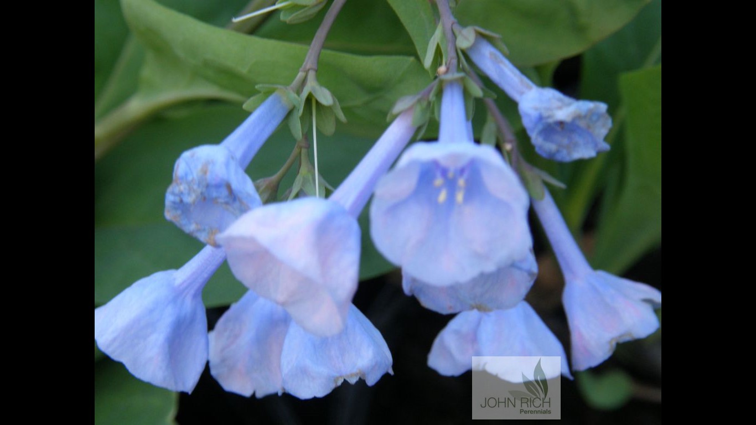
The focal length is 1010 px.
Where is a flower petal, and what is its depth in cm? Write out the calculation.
Position in the image: (450, 212)
Edges: (371, 211), (526, 216)
Span in pixels = sqrt((526 - 371)^2 + (216 - 211)^2) = 155 px
Physical span: about 1.7 cm
Distance = focal length * physical span / span in pixels = 1010 * 1.7 / 155 = 11.1 cm
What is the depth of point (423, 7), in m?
0.136
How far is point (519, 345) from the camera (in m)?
0.136
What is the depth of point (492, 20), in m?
0.147
